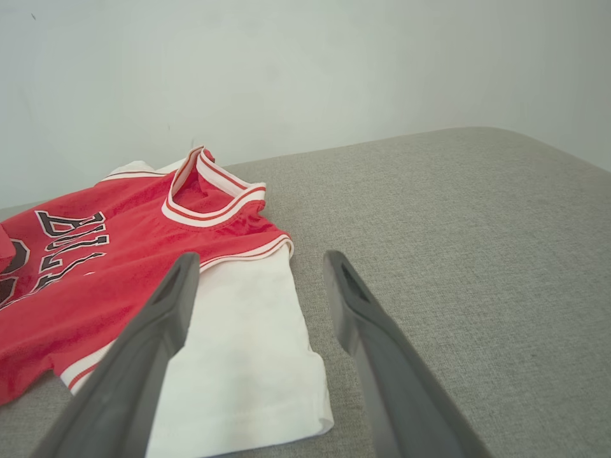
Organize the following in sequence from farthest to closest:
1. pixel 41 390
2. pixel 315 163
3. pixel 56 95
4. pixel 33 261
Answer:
1. pixel 56 95
2. pixel 315 163
3. pixel 33 261
4. pixel 41 390

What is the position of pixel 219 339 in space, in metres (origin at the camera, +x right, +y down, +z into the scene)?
(-0.050, 0.065, 0.174)

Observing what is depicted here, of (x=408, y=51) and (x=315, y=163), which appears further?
(x=408, y=51)

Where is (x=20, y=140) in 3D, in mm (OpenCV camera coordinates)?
(-531, -169, 529)

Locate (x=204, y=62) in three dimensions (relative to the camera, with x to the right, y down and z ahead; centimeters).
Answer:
(-16.8, -27.9, 52.2)

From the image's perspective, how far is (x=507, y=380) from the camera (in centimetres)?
15.8

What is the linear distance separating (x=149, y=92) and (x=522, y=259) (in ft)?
1.902

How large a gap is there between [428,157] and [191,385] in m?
0.342

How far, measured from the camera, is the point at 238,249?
8.62 inches

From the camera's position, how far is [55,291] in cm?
19.8

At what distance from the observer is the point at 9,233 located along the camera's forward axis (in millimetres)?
270

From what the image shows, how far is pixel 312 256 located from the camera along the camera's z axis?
23.8 cm

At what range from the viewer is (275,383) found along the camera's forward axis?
0.513ft

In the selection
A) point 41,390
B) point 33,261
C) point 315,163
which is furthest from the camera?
point 315,163

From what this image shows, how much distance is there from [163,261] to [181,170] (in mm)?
161

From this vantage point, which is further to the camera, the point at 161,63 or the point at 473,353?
the point at 161,63

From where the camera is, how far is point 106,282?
0.204 metres

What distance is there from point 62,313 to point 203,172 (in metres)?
0.198

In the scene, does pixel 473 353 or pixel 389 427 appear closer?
pixel 389 427

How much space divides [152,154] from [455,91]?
0.570m

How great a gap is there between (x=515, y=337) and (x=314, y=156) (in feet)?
1.018

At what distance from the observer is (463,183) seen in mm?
314

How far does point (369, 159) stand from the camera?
0.388 metres
